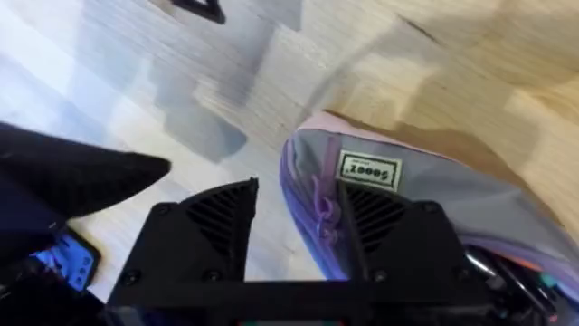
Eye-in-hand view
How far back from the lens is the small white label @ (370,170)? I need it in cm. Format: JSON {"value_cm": 22}
